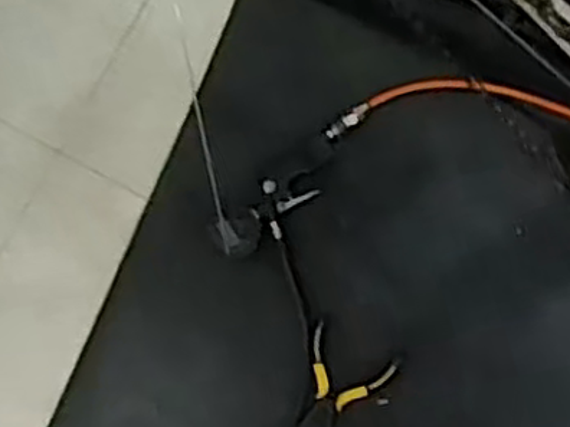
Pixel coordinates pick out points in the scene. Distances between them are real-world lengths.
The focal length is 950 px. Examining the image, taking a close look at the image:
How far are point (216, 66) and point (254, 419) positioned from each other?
1.535 ft

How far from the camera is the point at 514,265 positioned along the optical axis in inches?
46.69

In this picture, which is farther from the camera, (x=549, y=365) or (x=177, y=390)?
(x=177, y=390)

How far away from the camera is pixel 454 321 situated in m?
1.179

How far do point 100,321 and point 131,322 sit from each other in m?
0.043

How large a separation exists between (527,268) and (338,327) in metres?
0.248

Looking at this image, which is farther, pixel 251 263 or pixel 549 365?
pixel 251 263

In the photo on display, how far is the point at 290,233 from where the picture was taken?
3.901 feet

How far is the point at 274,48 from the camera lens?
128.4 cm

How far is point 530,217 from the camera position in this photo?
118.9 centimetres

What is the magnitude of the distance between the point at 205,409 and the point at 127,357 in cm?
12.7

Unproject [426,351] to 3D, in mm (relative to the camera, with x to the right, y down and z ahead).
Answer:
(176, 171, 1167)

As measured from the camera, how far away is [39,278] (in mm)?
1282

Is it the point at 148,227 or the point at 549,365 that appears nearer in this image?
the point at 549,365

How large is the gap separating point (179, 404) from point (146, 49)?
1.569ft

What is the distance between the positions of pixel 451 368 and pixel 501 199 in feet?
0.733

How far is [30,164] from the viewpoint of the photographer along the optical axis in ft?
4.249

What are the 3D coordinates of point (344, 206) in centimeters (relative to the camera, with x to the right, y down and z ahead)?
(7.5, -0.9, 119.4)

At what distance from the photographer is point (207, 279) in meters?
1.283

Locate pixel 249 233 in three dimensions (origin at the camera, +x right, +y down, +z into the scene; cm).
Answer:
(-4.5, 2.6, 120.0)

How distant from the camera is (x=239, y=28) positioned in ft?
4.155
